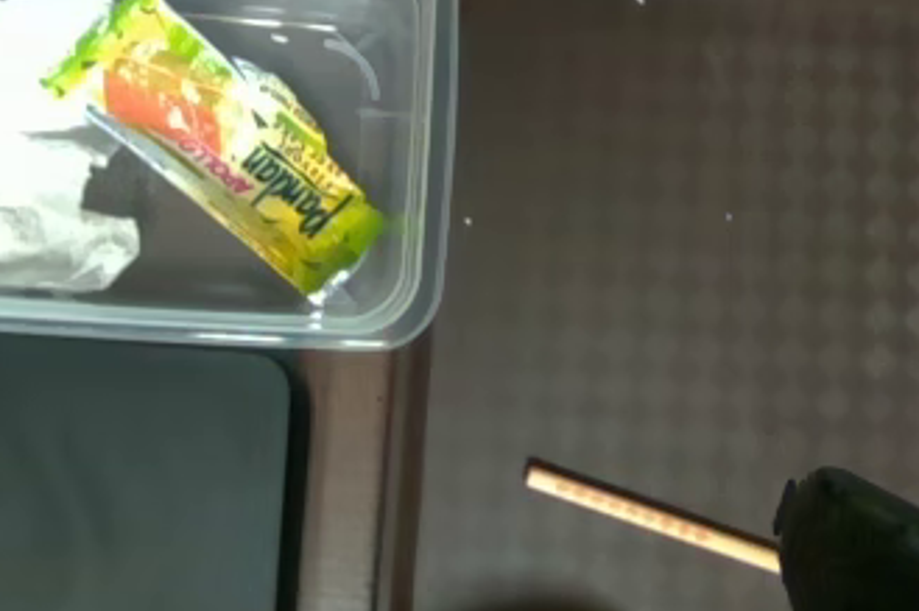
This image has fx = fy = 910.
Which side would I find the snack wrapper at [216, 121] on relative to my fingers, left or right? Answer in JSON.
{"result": "left"}
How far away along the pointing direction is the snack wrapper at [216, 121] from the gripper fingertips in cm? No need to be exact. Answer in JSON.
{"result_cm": 26}
